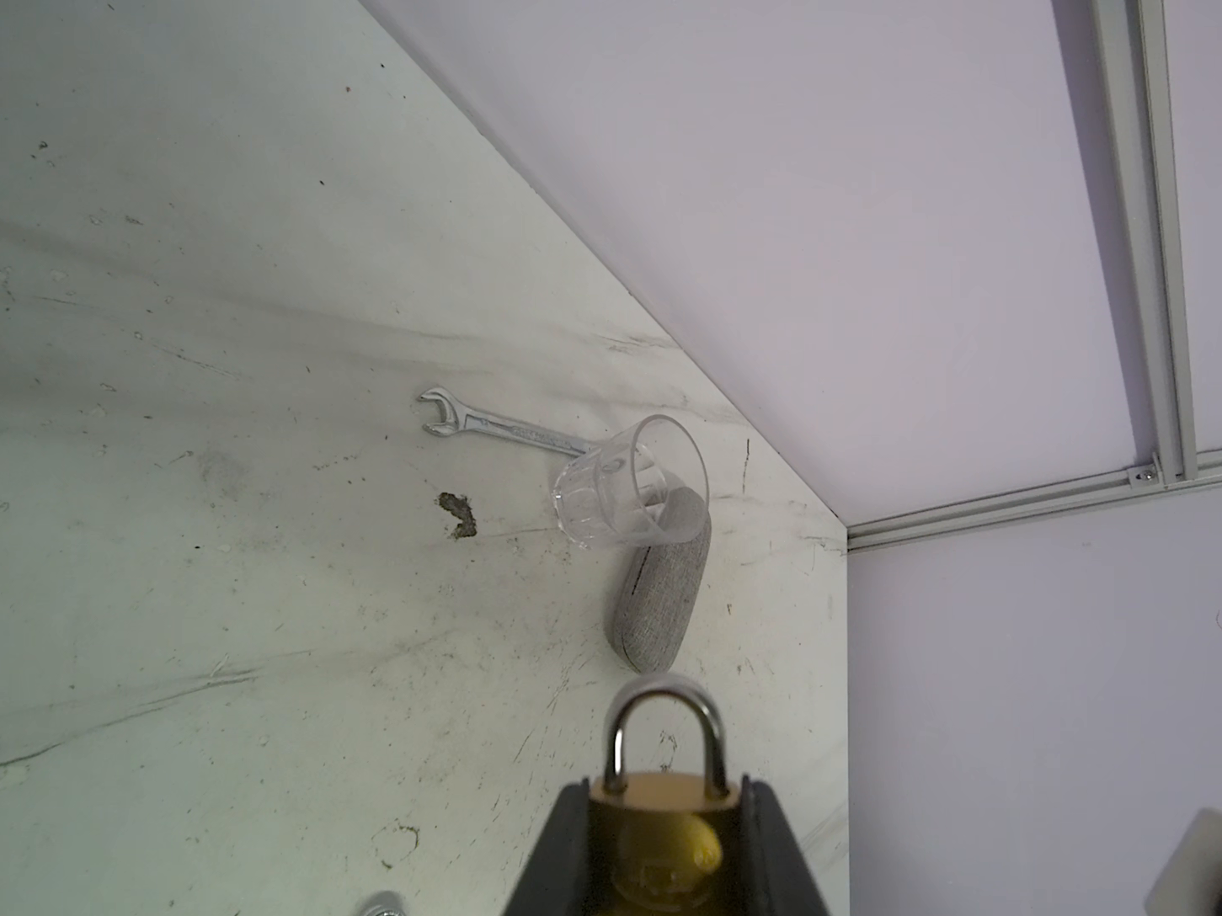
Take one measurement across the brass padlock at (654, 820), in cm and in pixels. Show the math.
True size ≈ 2.2 cm
Edges: (589, 821), (738, 820)
Size in pixels = √((738 - 589)² + (821 - 820)²) = 149 px
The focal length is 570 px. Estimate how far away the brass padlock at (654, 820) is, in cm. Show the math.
Depth = focal length · true size / size in pixels = 570 · 2.2 / 149 = 8.4 cm
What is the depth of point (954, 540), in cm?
79.3
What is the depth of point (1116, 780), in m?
0.59
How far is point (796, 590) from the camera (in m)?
0.69
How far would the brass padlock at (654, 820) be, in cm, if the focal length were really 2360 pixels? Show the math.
Depth = focal length · true size / size in pixels = 2360 · 2.2 / 149 = 34.8 cm
